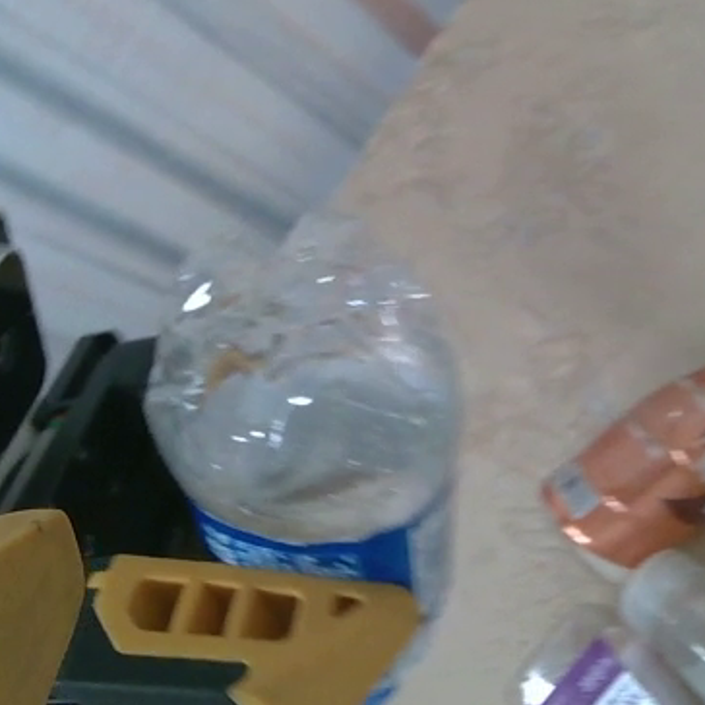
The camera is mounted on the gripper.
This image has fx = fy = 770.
Quick sanity check: is the held bottle at (314, 417) closer than 100 mm to the end effector tips? Yes or no?
Yes
Quick sanity check: is the orange-brown bottle at (692, 442) closer than 100 mm to the end effector tips? Yes or no?
No
